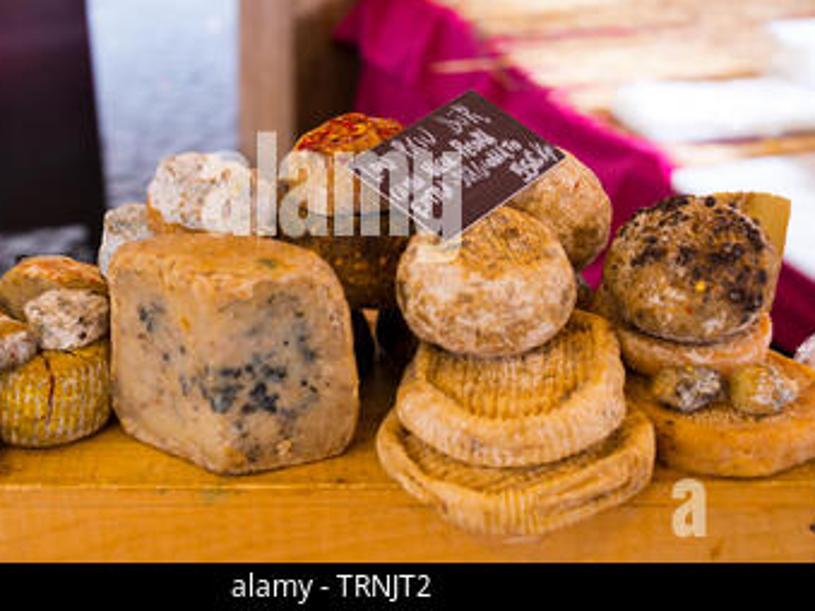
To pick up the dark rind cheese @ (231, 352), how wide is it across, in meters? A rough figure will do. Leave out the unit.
0.2
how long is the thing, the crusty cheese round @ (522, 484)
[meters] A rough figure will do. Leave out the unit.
0.2
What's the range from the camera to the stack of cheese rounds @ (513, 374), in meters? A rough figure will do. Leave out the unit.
1.3
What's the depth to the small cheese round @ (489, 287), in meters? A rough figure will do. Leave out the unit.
1.3
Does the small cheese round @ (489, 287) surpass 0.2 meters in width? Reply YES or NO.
NO
